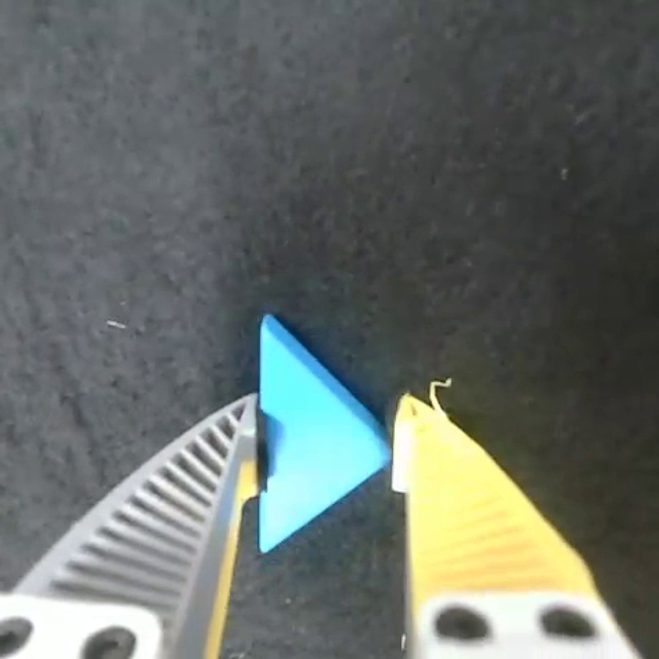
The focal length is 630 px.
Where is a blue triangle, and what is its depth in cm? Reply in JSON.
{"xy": [309, 438], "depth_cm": 10.9}
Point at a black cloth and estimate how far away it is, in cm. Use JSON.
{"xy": [510, 202], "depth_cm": 9.7}
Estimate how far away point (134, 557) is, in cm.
8.4
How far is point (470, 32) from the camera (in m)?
0.088
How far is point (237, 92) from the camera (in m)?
0.092
